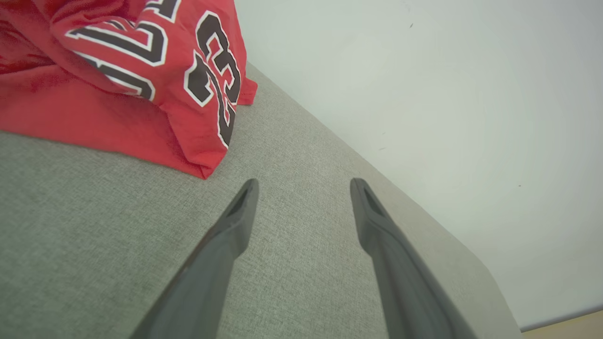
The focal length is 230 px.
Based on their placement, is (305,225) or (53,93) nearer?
(53,93)

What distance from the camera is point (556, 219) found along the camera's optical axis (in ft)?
2.26

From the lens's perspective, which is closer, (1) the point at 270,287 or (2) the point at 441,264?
(1) the point at 270,287

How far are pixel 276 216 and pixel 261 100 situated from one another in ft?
0.62

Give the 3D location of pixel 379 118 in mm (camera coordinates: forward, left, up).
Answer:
(599, -203, 162)

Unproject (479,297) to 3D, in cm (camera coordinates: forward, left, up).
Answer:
(43.3, -34.8, -23.2)

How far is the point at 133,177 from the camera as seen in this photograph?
0.16 meters

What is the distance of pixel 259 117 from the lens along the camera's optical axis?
11.73 inches

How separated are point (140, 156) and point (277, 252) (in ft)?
0.43

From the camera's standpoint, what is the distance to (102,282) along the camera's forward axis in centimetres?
12.4

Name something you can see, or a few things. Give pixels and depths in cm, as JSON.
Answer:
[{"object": "jersey", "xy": [142, 70], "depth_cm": 13.1}]

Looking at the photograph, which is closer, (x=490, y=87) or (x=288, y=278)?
(x=288, y=278)

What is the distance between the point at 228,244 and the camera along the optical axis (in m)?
0.08

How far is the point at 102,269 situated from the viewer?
0.13 meters

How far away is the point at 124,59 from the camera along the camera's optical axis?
0.13 metres

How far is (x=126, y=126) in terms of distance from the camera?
16.3 centimetres

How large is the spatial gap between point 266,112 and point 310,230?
17.8 centimetres

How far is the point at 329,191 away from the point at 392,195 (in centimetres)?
21.0
